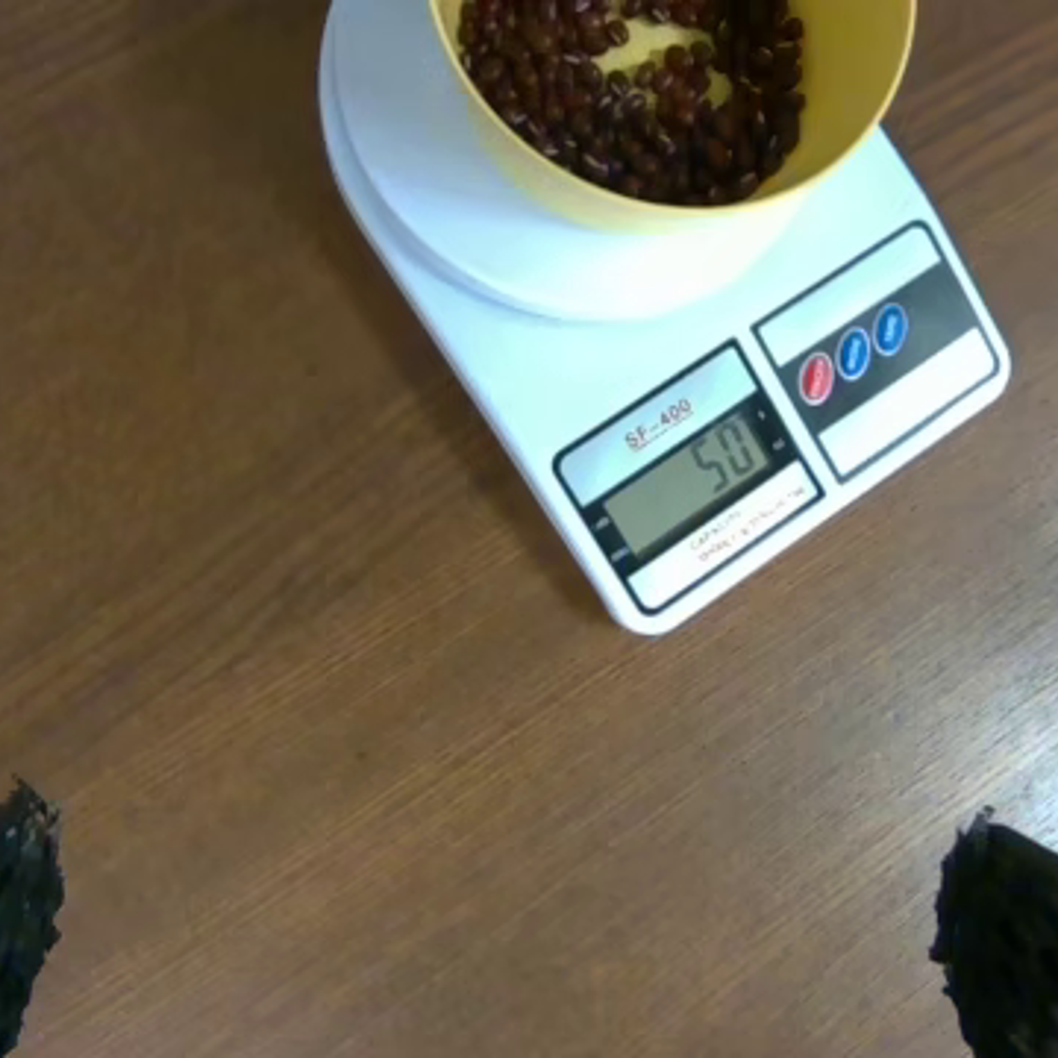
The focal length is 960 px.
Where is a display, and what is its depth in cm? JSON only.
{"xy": [706, 471], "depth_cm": 28.3}
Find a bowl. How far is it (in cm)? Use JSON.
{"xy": [856, 45], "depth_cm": 23.9}
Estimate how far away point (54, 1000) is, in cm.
26.7
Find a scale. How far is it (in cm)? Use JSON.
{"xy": [712, 371], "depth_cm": 28.2}
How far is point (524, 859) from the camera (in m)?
0.286
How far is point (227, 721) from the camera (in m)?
0.278
